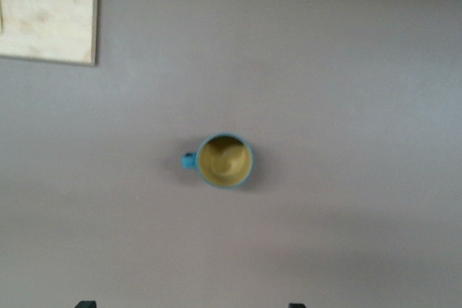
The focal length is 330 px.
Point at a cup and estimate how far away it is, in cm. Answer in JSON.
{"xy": [224, 157], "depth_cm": 56.9}
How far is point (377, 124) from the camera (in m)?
0.546
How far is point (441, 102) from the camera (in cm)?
53.4
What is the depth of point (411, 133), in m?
0.547
